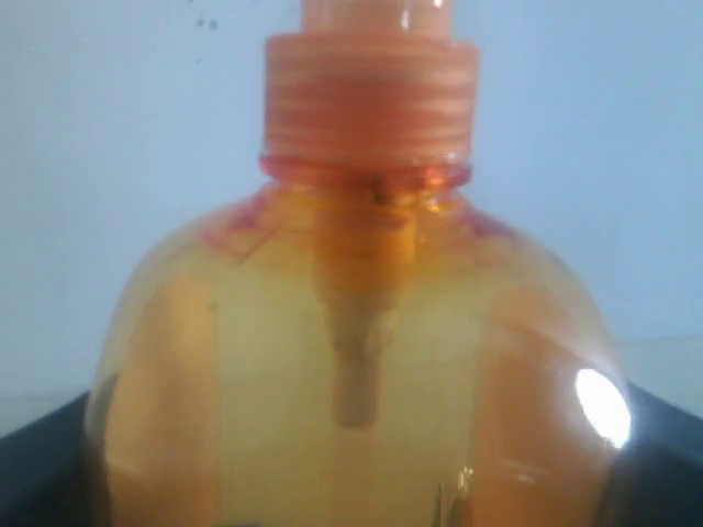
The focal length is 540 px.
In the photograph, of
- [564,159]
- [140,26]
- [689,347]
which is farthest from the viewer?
[689,347]

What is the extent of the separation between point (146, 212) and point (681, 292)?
51.8 centimetres

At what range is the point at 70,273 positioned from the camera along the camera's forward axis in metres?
0.440

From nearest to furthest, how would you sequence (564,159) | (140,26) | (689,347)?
(140,26) → (564,159) → (689,347)

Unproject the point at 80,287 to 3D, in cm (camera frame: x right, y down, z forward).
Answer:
(-21.9, 3.9, 44.5)

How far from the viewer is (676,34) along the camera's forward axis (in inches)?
17.37

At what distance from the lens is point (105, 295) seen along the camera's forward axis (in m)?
0.452

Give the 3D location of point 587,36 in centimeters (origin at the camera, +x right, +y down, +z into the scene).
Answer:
(18.7, -16.0, 43.0)

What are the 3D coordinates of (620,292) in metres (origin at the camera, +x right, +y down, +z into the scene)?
(0.269, 0.053, 0.540)

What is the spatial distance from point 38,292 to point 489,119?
0.392 meters

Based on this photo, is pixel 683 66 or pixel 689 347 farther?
pixel 689 347

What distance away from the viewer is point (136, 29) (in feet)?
1.255

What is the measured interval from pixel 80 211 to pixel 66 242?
2.9 centimetres

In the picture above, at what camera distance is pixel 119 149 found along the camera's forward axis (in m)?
0.410

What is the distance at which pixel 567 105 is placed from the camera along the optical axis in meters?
0.450

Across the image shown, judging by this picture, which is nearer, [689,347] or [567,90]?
[567,90]

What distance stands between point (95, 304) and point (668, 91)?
0.513 m

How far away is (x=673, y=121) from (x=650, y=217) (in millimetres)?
90

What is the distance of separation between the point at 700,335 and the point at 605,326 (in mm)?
118

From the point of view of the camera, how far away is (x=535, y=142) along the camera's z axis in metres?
0.459

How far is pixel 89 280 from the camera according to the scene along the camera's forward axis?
1.458ft

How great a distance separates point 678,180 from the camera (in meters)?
0.499

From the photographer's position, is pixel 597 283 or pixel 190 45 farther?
pixel 597 283
